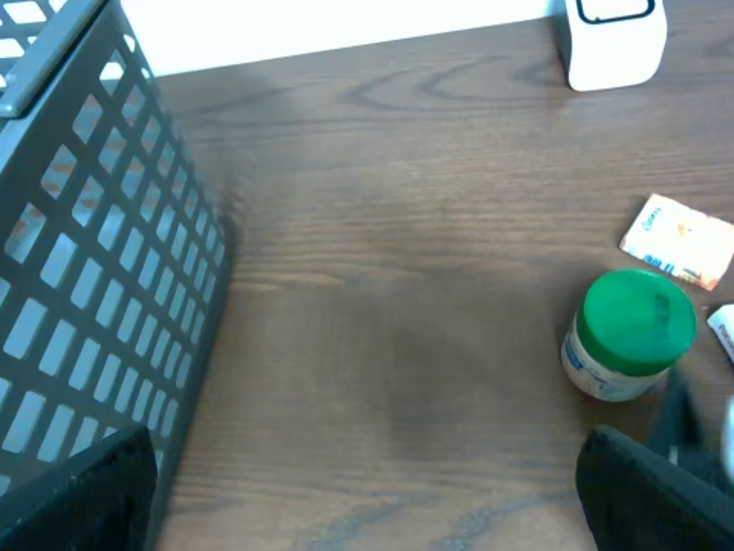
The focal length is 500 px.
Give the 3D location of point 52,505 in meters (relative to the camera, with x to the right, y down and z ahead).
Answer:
(-0.043, 0.032, 0.068)

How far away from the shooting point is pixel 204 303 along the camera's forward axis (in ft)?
1.33

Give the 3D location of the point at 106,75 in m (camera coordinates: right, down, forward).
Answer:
(-0.147, -0.112, 0.277)

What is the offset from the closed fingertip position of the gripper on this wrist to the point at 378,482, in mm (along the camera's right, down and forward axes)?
(10, 118, 268)

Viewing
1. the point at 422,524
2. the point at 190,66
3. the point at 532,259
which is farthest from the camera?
the point at 190,66

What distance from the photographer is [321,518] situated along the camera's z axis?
0.36 m

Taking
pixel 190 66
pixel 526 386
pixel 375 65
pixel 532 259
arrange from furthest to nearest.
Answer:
pixel 190 66
pixel 375 65
pixel 532 259
pixel 526 386

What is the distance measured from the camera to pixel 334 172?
52.2cm

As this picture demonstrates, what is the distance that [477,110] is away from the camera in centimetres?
53.3

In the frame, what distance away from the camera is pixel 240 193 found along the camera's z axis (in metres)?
0.53

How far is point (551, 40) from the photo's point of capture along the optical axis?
56.9cm

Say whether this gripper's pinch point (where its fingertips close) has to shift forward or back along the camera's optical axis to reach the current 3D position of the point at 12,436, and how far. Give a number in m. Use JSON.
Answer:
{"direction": "forward", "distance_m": 0.120}

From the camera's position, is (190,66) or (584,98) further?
(190,66)

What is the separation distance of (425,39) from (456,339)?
1.297 feet

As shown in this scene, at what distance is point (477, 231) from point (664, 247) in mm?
150

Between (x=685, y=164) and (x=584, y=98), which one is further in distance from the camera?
(x=584, y=98)

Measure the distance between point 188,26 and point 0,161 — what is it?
50.7cm

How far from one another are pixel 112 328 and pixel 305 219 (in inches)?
9.65

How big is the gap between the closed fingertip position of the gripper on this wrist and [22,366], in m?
0.20

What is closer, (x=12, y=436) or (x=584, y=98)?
(x=12, y=436)

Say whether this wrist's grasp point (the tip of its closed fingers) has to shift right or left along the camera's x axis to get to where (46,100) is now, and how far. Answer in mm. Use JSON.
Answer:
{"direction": "left", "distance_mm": 133}

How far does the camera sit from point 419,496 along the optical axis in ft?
1.16

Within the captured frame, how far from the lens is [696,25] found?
0.55 m

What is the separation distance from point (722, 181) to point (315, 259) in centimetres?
37.5

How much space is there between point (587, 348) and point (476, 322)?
105mm

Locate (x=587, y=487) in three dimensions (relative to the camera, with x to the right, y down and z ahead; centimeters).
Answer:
(4.1, 3.9, 9.2)

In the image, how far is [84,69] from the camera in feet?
0.76
